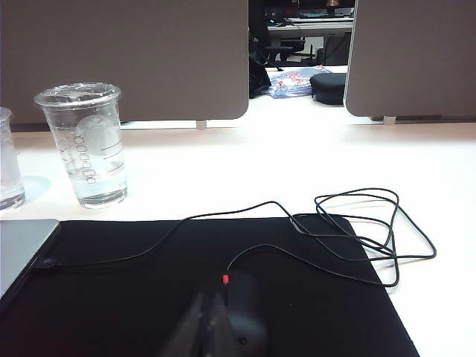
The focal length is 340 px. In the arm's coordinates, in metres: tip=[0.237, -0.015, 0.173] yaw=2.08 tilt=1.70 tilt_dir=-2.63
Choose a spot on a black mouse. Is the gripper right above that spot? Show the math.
Black mouse: at (245, 312)
Spot straight below the gripper: below the picture
Error right in the picture ~ 0.008 m
Error up in the picture ~ 0.135 m
Picture right, in the arm's axes = (cos(yaw), sin(yaw)) = (cos(2.08), sin(2.08)) = (-0.487, 0.873)
Picture up, in the arm's axes = (-sin(yaw), cos(yaw)) = (-0.873, -0.487)
Move = error right * picture right + error up * picture up = 0.008 * (-0.487, 0.873) + 0.135 * (-0.873, -0.487) = (-0.122, -0.059) m
Target = tip + move = (0.237, -0.015) + (-0.122, -0.059) = (0.115, -0.074) m
Length of the move = sqrt((-0.122)**2 + (-0.059)**2) = 0.136 m
Lined up (within 0.02 m)? 0.136 >= 0.02, so no
